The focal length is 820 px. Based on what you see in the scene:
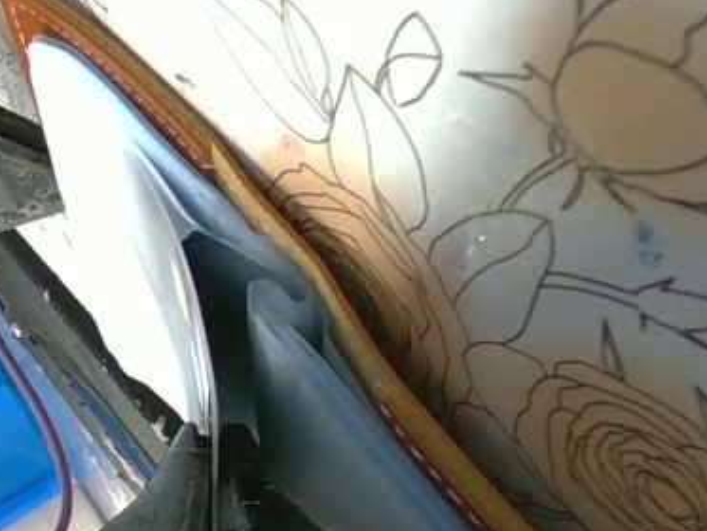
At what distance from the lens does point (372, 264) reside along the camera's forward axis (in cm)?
9.9

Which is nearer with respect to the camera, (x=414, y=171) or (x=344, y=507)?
(x=414, y=171)

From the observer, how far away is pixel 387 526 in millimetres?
98

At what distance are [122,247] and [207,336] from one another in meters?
0.036

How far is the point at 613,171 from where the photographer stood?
65mm

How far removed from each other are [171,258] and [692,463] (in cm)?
8.2

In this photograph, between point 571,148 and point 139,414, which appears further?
point 139,414

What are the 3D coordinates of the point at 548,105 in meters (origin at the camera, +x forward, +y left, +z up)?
(0.066, -0.014, 0.012)

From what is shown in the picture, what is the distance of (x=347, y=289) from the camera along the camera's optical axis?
0.108m

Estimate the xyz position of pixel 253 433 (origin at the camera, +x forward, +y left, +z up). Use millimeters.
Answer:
(133, 17, -28)

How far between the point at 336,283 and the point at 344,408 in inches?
0.61

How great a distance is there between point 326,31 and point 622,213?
3.5 cm

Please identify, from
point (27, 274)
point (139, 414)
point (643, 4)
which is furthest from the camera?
point (27, 274)

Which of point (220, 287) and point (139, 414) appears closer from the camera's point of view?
point (220, 287)

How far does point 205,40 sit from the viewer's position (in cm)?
10.4

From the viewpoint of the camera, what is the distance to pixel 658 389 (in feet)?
0.237

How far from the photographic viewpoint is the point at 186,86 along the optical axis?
4.53 inches

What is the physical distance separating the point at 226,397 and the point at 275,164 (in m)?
0.043

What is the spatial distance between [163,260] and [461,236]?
6.4 centimetres

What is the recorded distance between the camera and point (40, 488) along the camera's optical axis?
0.784 meters

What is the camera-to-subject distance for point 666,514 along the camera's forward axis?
80mm

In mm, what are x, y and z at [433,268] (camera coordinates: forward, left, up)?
(90, -8, 0)

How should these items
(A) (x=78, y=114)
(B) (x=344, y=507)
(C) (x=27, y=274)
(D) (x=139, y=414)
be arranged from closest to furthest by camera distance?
(B) (x=344, y=507) → (A) (x=78, y=114) → (D) (x=139, y=414) → (C) (x=27, y=274)
